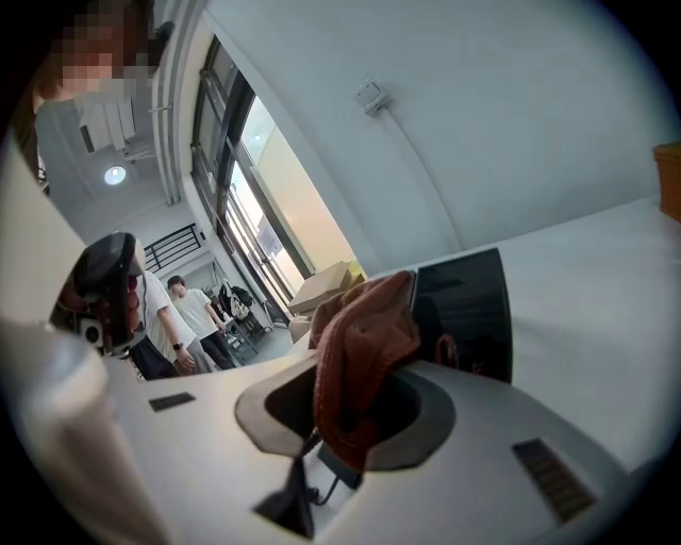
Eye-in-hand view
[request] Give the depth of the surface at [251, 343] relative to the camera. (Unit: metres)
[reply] 2.440 m
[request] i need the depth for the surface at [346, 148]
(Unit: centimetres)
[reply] 45.3 cm
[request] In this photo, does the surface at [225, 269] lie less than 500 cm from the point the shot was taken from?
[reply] Yes
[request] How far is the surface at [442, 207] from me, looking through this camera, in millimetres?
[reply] 388 mm
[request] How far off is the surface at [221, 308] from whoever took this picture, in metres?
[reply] 2.867 m
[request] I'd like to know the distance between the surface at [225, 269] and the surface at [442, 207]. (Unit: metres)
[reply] 3.639 m
